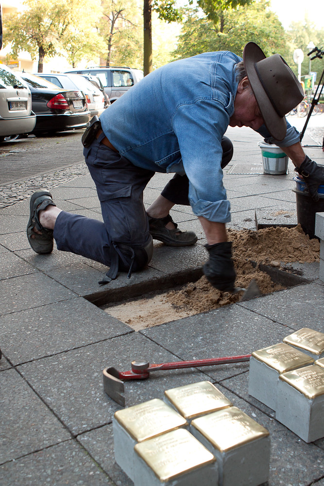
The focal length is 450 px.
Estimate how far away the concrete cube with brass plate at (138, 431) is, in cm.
137.0
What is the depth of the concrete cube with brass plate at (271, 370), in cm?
168.5
